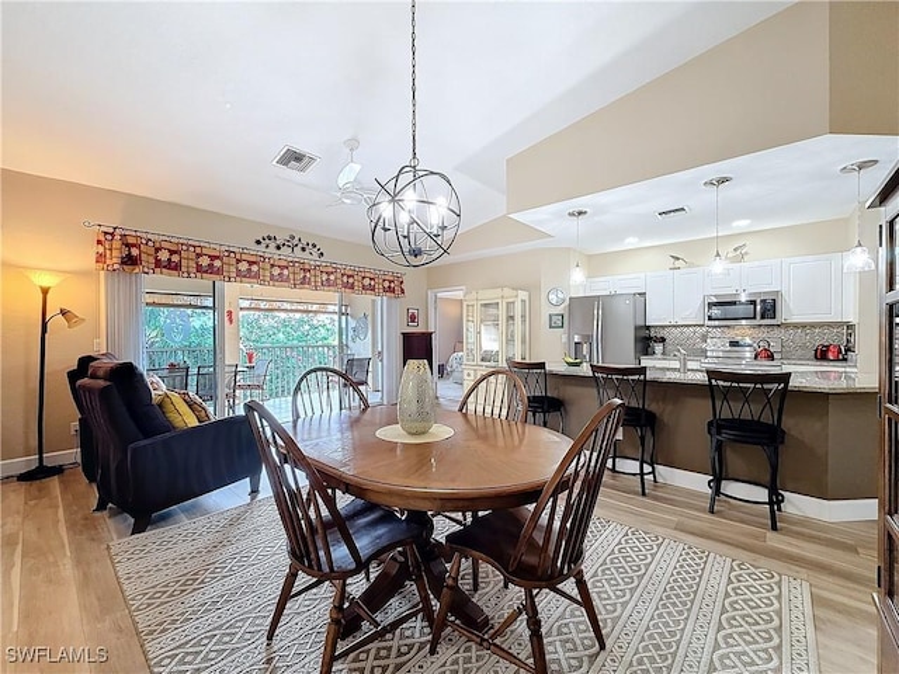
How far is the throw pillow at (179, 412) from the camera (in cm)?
279.5
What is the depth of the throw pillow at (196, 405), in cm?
301.4
